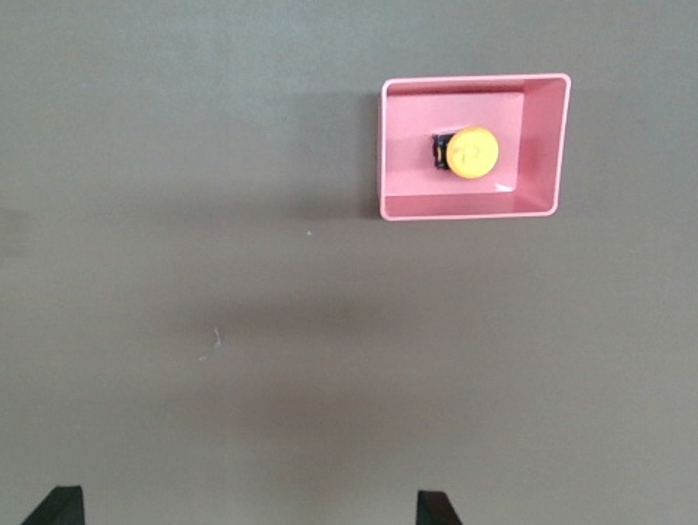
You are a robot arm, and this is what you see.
Determine whether the yellow cap at pixel <472, 154> is narrower than 90 millimeters. yes
depth of the yellow cap at pixel <472, 154>
Report lengths in millimetres. Just the number. 431
